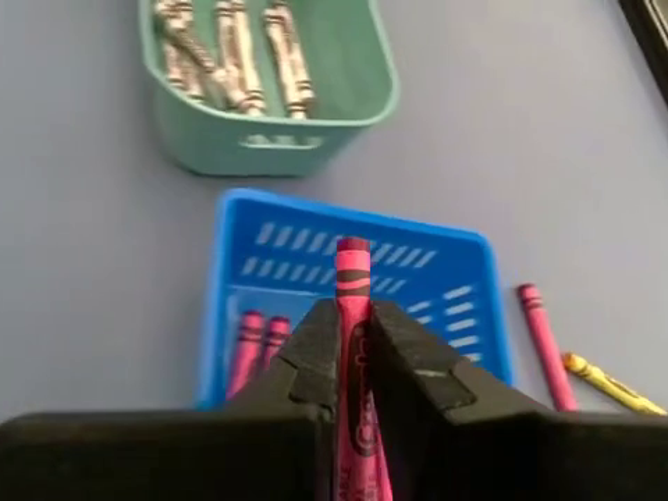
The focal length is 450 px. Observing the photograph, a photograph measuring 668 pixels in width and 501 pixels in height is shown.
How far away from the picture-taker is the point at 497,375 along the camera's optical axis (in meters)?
0.171

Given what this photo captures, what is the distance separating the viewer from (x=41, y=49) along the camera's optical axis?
205 millimetres

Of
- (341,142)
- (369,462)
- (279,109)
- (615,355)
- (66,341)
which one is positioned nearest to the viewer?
(369,462)

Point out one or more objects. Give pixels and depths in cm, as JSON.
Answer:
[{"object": "blue tray", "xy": [273, 251], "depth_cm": 18.0}, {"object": "pink crayon", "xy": [354, 365], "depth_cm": 9.4}]

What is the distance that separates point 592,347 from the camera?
0.886 ft

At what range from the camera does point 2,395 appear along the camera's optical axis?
0.151 m

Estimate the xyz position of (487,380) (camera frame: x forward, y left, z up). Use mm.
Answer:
(68, -23, -19)

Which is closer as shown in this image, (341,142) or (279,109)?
(341,142)

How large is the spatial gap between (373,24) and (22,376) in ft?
0.677

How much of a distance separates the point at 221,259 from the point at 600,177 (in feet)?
1.007

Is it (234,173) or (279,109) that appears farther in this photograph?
(279,109)

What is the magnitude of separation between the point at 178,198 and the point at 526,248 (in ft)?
0.670

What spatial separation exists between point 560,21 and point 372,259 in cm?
34.8

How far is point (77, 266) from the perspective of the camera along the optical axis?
0.177 metres

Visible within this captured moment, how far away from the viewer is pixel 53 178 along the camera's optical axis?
18.5 cm

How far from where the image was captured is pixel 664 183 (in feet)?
1.210

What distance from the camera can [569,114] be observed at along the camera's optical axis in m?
0.353

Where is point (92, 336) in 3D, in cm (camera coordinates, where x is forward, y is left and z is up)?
(17.0, 9.3, -3.3)
